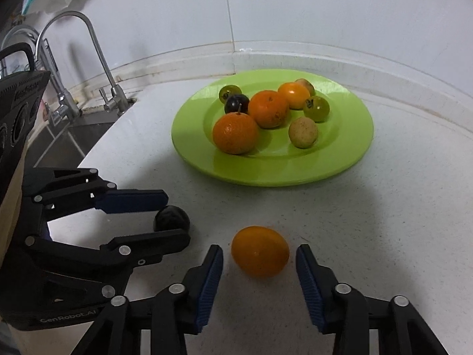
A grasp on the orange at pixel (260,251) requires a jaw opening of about 3.5 centimetres.
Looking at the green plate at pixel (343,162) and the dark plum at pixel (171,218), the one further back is the green plate.
